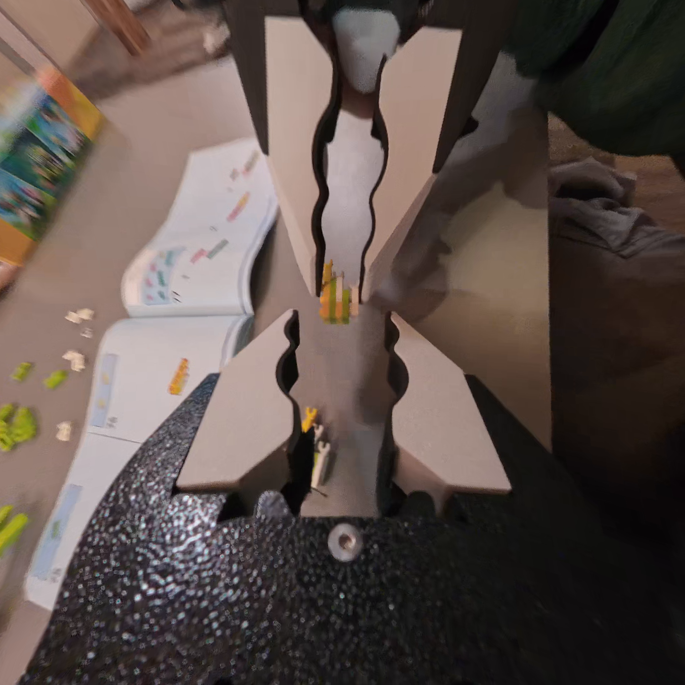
**Question:** Tell me if the brown wooden leg at <122, 26> is farther away than the grey cloth at <600, 207>. Yes or no?
**Answer:** Yes.

**Question:** How much depth separates the table at <493, 237> from the floor at <611, 333>?
**Answer:** Close to 0.060 m.

**Question:** Camera distance of point <610, 129>?
**Answer:** I'd estimate 0.169 m.

**Question:** Does the gap between the lens and point <58, 194> exceed 0.7 m? Yes or no?
**Answer:** No.

**Question:** Is point <608, 576> in front of point <544, 78>, as seen from the camera? Yes or no?
**Answer:** Yes.

